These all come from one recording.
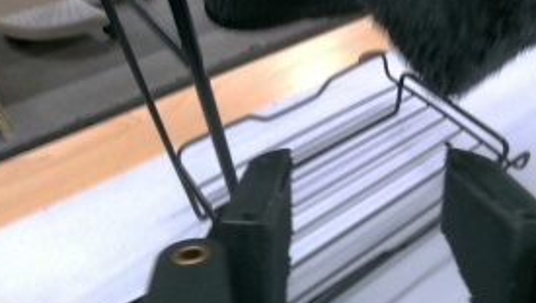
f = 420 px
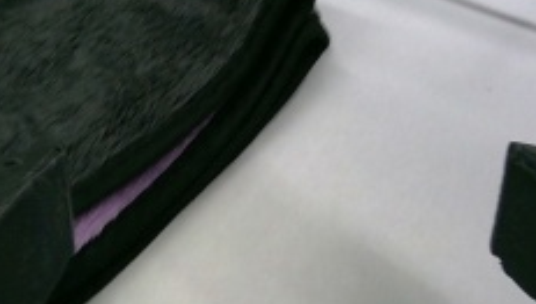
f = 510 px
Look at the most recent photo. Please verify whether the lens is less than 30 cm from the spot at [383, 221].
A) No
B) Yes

B)

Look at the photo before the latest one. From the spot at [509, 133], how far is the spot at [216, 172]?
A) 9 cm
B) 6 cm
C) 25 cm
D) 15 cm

C)

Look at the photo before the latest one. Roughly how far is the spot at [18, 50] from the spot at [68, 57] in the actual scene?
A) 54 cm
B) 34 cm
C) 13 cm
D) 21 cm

D)

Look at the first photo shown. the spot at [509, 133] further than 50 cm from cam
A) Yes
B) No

B)

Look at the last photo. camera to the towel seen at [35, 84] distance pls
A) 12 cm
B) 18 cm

B)

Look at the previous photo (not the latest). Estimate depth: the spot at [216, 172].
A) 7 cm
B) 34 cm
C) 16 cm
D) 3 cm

B)

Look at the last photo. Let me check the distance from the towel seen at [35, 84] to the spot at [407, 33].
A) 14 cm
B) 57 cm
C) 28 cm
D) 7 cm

A)

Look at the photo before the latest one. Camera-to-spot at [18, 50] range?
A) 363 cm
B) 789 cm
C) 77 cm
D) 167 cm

D)

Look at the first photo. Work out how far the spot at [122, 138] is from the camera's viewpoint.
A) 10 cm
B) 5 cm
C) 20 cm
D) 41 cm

D)

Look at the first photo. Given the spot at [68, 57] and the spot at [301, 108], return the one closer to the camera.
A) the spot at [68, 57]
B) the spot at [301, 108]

B)

